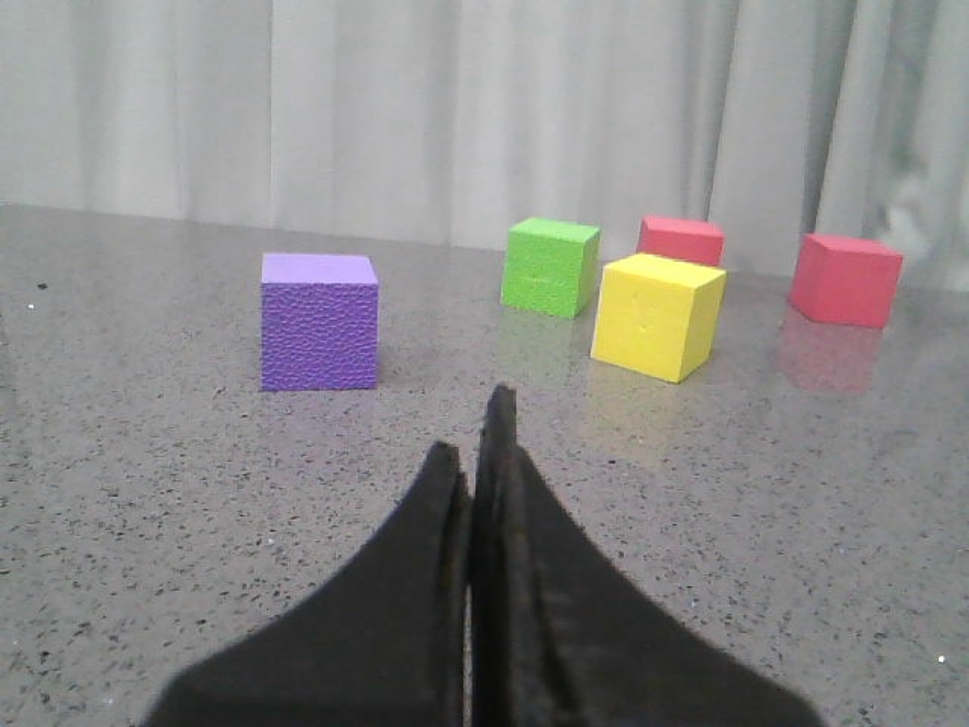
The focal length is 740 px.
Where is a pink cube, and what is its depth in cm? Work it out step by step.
Pixel: (694, 241)
Edges: (641, 231), (723, 246)
Size in the image = √((723 − 641)² + (246 − 231)²) = 83 px
Real size ≈ 6.7 cm
Depth = focal length × real size / size in the image = 740 × 6.7 / 83 = 59.7 cm
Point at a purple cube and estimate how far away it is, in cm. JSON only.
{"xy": [318, 296], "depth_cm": 38.5}
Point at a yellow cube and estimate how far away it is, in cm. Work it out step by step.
Pixel: (657, 314)
Edges: (600, 305), (714, 329)
Size in the image = √((714 − 600)² + (329 − 305)²) = 116 px
Real size ≈ 7.8 cm
Depth = focal length × real size / size in the image = 740 × 7.8 / 116 = 49.8 cm
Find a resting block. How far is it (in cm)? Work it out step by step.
Pixel: (553, 256)
Edges: (544, 313), (557, 221)
Size in the image = √((557 − 544)² + (313 − 221)²) = 93 px
Real size ≈ 7.4 cm
Depth = focal length × real size / size in the image = 740 × 7.4 / 93 = 58.9 cm
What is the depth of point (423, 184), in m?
0.746
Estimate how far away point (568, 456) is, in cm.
35.8
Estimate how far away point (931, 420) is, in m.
0.441
